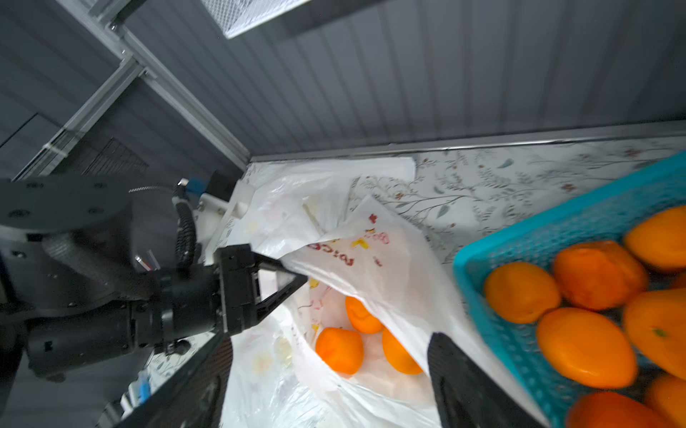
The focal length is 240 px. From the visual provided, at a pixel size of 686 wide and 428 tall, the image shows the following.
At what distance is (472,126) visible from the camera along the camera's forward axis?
482 millimetres

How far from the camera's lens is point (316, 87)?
21.12 inches

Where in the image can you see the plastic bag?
(371, 259)

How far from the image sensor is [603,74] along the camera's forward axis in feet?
1.127

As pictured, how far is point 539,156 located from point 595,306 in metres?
0.249

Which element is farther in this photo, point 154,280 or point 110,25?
point 110,25

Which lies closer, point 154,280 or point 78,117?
point 154,280

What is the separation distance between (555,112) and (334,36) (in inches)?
15.73

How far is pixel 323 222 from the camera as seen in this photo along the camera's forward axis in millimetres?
552

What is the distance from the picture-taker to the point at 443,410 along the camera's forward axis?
84 millimetres

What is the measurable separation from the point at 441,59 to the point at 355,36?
150mm

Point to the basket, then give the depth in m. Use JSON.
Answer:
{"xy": [520, 240], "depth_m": 0.288}

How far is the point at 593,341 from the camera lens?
0.802ft

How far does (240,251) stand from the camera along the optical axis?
0.205 meters

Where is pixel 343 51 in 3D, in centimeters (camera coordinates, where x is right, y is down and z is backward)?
(2.1, -27.4, -44.5)

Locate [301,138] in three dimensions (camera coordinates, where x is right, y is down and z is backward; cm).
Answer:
(-9.3, -19.7, -70.8)

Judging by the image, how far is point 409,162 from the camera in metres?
0.483

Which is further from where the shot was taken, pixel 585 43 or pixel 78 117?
pixel 78 117

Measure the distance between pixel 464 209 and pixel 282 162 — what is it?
0.530 m
